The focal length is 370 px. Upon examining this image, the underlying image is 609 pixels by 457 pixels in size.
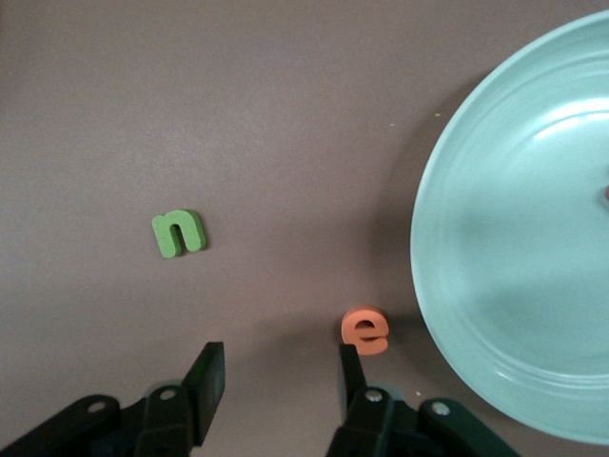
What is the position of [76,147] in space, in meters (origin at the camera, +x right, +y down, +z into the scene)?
(-0.128, -0.046, 0.203)

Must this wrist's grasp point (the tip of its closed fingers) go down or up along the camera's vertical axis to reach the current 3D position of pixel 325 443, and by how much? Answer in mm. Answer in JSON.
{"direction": "down", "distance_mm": 65}

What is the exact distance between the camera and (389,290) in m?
0.199

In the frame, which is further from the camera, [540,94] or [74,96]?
[74,96]

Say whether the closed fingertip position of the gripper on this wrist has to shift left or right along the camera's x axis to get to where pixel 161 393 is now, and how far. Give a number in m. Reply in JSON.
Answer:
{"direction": "left", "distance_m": 0.035}

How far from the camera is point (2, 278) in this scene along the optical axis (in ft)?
0.705

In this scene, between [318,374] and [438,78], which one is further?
[318,374]

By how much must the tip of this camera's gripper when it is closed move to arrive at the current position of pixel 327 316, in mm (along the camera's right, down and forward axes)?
(22, -12, 40)

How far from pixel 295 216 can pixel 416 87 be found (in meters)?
0.091

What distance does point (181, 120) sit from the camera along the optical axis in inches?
7.75

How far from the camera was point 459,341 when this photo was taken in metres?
0.183

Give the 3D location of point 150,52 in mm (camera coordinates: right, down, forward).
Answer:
(-83, -94, 194)

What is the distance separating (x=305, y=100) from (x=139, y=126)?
0.091m

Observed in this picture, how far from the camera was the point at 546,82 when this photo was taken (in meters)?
0.172

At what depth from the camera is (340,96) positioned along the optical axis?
19.0 cm

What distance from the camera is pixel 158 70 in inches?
7.66

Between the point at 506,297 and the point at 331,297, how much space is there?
0.092 meters

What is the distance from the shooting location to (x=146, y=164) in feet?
0.659

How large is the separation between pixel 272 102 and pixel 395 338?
14.3cm

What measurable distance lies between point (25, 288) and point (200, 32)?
178mm

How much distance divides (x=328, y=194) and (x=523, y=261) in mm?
107

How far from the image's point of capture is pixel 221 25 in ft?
0.623

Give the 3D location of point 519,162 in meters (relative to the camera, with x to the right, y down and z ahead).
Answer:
(0.106, -0.034, 0.183)

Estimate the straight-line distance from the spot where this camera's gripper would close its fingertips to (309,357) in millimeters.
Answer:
47
